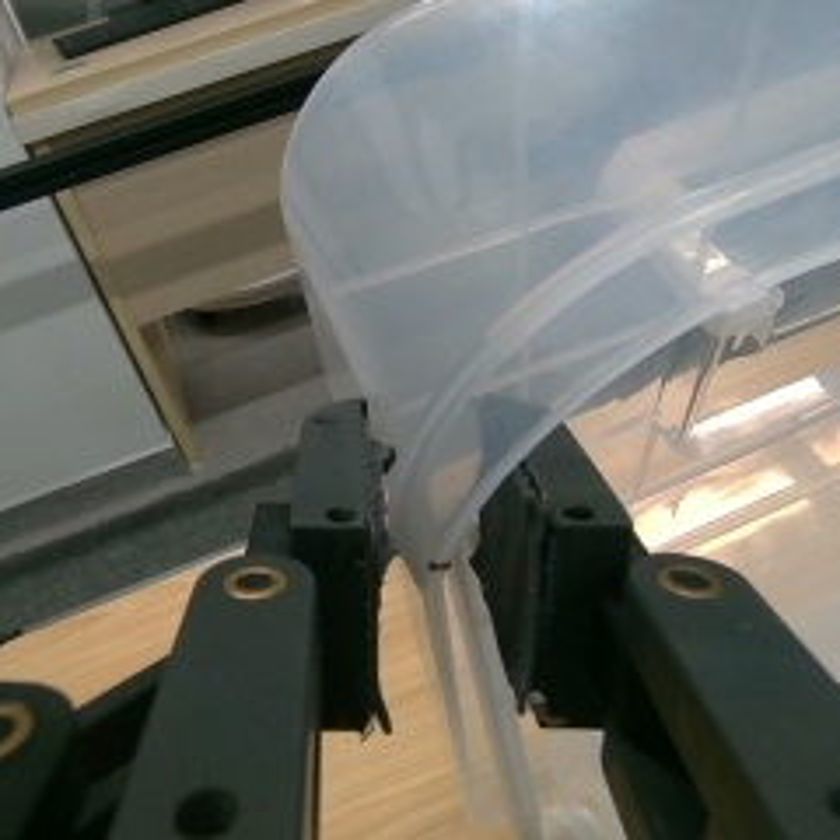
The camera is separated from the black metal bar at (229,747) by 68 millimetres.
